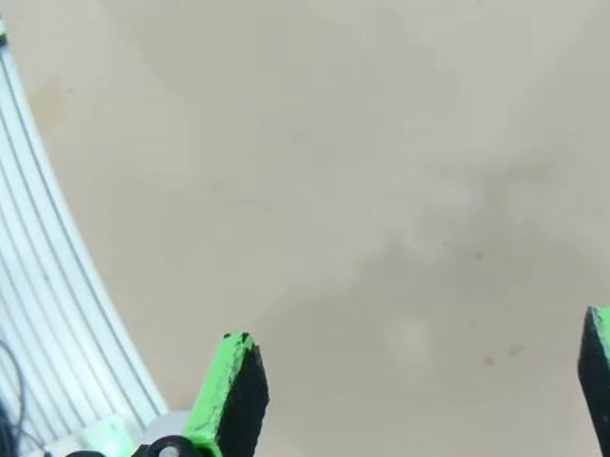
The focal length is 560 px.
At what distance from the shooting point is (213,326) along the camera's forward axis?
44.5 cm

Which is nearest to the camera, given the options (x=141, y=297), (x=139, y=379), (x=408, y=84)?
(x=408, y=84)

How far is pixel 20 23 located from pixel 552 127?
49.8cm

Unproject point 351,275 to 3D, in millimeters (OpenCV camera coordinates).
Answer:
(35, 36, 418)

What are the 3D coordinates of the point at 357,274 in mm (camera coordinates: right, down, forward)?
(39, 34, 417)

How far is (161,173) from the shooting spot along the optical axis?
45.0cm

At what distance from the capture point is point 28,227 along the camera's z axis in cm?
65.8

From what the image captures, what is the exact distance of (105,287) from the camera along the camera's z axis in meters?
0.466

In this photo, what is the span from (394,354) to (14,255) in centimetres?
51.9

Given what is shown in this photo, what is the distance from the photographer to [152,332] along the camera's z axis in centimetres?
45.8

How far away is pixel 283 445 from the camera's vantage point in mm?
438

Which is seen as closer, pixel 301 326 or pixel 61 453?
pixel 301 326

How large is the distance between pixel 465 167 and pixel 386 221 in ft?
0.232

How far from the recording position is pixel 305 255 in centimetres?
42.5

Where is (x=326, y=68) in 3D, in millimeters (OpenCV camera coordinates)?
(15, -122, 414)

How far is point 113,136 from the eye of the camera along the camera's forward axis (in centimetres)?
46.0

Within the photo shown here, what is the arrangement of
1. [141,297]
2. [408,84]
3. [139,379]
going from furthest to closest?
1. [139,379]
2. [141,297]
3. [408,84]

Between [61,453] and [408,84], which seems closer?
[408,84]

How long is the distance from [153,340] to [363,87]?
10.65 inches

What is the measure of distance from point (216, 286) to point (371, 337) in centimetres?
12.9

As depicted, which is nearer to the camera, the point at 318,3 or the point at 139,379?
the point at 318,3

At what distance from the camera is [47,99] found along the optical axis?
0.476 meters

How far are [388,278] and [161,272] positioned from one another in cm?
18.6
